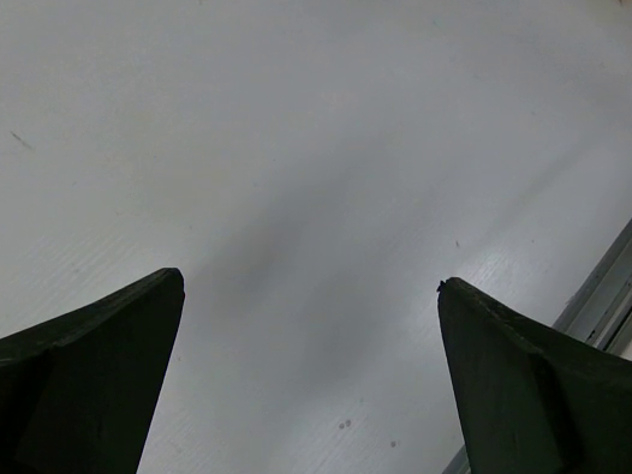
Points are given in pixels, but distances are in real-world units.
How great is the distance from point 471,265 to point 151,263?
9.64 inches

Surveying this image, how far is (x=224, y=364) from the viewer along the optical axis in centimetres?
32.6

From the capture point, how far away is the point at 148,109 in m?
0.335

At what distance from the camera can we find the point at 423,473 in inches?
13.79

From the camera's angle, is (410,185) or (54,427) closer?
(54,427)

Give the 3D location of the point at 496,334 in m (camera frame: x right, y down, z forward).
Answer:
(0.038, 0.020, 0.098)

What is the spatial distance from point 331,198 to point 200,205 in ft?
0.317

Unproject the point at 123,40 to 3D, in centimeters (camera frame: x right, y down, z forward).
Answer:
(-13.8, -14.1, 33.7)

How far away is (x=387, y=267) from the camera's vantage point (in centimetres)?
36.3

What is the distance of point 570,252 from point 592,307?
0.175 ft

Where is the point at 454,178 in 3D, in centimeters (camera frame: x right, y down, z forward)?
(11.5, -4.9, 38.8)

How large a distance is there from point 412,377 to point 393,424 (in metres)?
0.037

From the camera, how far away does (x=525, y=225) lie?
0.399 meters

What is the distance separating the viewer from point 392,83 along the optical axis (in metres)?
0.385

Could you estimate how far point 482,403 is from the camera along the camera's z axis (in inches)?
4.21

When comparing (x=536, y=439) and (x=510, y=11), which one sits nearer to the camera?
(x=536, y=439)

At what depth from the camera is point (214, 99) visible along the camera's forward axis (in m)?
0.347

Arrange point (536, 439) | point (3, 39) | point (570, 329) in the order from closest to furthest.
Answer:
point (536, 439), point (3, 39), point (570, 329)

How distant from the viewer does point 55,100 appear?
0.321 metres

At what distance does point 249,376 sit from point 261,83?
215 millimetres

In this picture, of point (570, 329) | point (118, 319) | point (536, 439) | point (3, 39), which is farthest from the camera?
point (570, 329)

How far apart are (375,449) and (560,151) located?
0.301m

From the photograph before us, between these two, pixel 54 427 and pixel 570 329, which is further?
pixel 570 329
